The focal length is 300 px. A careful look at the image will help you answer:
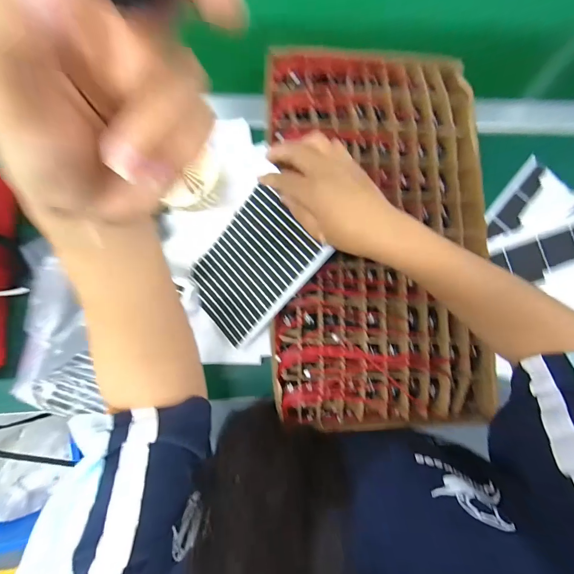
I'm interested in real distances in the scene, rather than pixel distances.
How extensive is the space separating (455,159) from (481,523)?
14.12 inches

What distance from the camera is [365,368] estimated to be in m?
0.333

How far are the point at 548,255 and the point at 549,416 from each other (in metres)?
0.278

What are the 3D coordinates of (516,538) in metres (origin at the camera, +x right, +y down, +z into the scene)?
(0.148, 0.162, 0.186)

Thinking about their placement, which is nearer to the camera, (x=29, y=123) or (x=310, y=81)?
(x=29, y=123)

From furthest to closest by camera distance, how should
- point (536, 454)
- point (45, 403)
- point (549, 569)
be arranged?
point (45, 403) > point (536, 454) > point (549, 569)

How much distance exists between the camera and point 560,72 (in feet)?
3.162

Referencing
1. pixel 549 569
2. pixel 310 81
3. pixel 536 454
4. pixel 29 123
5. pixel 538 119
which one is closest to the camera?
pixel 29 123

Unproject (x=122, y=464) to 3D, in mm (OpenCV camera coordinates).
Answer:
(-112, 121, 206)

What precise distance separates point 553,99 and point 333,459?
1.398m

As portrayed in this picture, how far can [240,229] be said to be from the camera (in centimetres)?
35.3

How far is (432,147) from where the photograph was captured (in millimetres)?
361

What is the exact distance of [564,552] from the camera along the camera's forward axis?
17.2 centimetres

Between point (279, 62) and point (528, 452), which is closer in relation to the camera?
point (528, 452)

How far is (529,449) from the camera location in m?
0.225

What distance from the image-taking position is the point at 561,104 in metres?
0.986

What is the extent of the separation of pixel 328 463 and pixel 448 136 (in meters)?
0.387

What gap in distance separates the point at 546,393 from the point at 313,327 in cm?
21.3

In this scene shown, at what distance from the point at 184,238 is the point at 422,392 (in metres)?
0.340

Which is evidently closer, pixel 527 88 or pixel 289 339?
pixel 289 339

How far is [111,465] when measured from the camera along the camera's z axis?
0.673 ft

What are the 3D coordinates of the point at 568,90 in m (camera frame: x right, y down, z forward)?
(0.915, -0.635, 0.952)

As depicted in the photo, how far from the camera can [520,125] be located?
1138 millimetres
